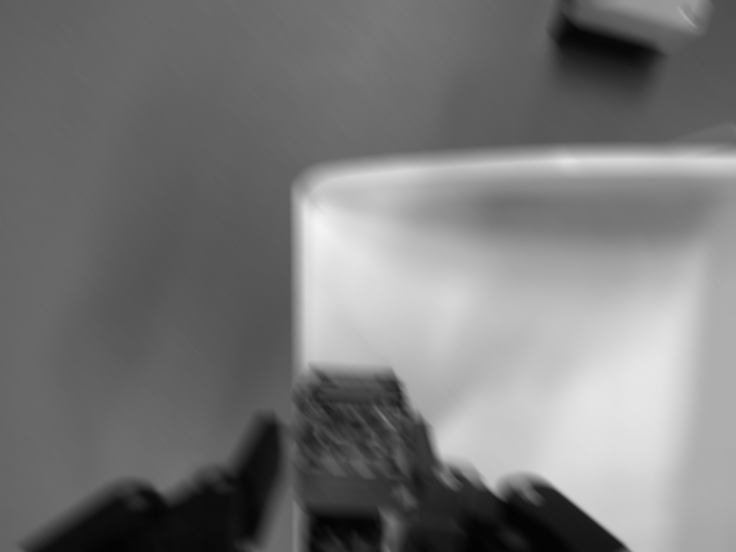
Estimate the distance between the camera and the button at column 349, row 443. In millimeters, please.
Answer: 137
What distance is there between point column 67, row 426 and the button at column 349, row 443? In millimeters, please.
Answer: 370
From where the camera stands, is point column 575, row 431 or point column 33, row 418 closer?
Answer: point column 575, row 431
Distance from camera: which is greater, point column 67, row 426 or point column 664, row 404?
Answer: point column 67, row 426
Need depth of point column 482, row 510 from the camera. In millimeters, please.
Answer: 109
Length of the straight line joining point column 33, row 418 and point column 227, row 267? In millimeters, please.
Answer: 220
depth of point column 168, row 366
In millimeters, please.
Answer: 382
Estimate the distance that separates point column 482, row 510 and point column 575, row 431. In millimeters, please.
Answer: 93
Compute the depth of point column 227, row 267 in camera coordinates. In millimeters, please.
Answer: 372
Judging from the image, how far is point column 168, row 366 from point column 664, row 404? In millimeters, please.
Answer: 357
